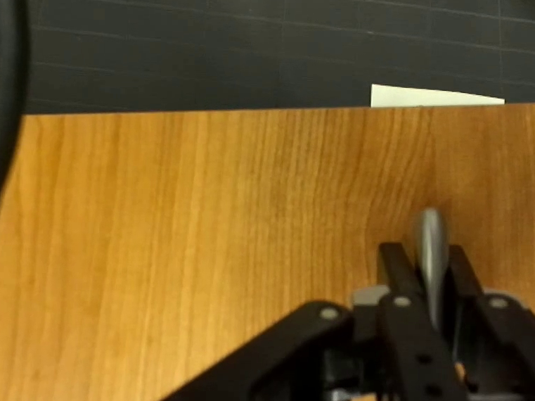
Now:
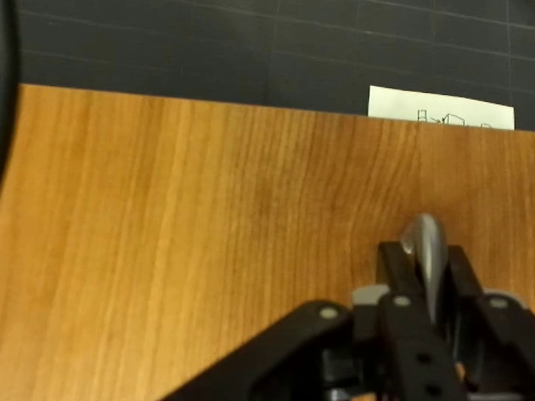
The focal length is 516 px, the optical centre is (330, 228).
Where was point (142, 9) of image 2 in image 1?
[159, 20]
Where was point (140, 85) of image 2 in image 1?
[162, 93]
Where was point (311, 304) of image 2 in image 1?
on the gripper
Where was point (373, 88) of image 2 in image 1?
[375, 87]
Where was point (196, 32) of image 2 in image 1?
[210, 40]
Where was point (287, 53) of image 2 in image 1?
[294, 57]
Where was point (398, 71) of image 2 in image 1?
[398, 68]
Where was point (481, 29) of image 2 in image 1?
[474, 24]
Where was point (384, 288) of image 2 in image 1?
on the gripper
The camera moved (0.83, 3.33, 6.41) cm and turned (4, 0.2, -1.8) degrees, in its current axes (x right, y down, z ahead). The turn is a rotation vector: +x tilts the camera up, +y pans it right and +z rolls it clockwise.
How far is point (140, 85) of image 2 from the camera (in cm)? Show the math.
Match in image 1: (162, 93)
Lens distortion: small
With the camera's turn undone = (162, 93) rotated by (-4, -0.2, 1.8) degrees = (166, 126)
Disparity in y = 126 - 85 = 41 px
Pixels from centre = 126 - 228 = -102 px
Depth = (focal length * move down - pixels from centre * move ahead) / disparity = (516 * 3.33 - (-102) * 6.41) / 41 = (1718.28 - (-653.82)) / 41 = 2372.1 / 41 = 57.9 cm
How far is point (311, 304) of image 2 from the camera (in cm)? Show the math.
Match in image 1: it moves with the camera, so can't triangulate
Estimated depth: about 12.3 cm
